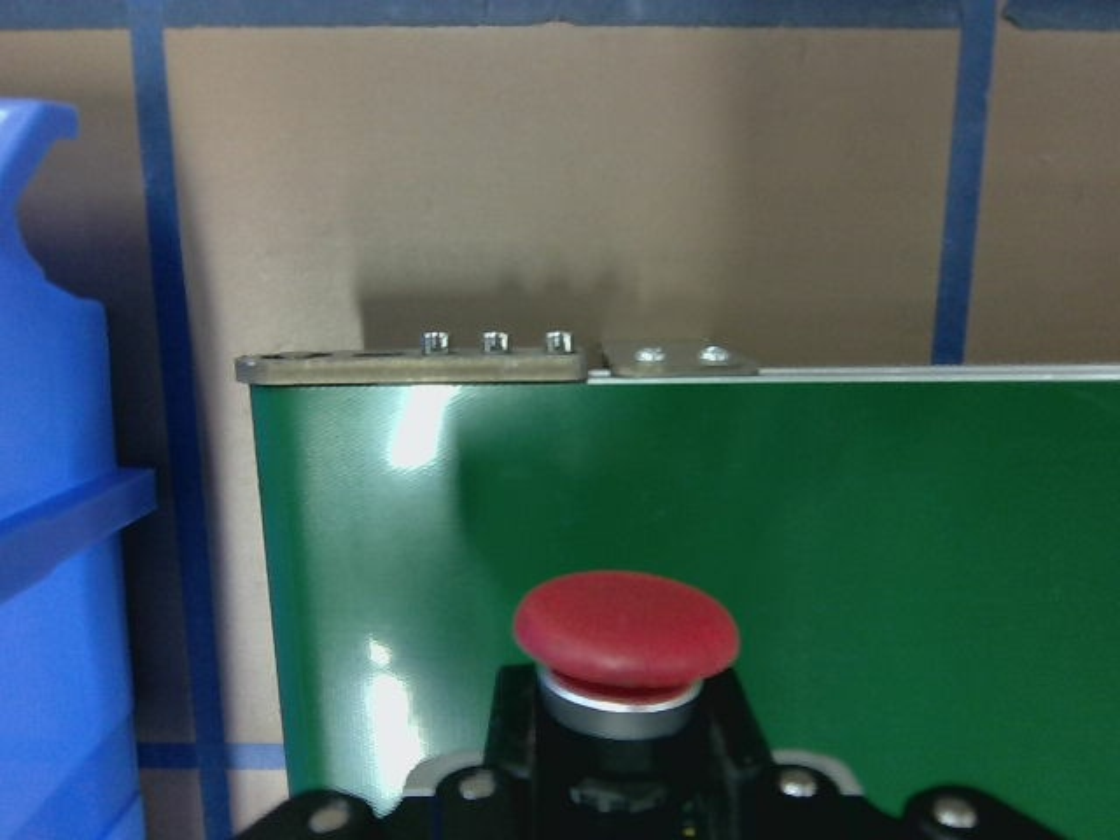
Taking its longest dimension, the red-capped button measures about 4 centimetres.
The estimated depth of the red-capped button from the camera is 14 centimetres.
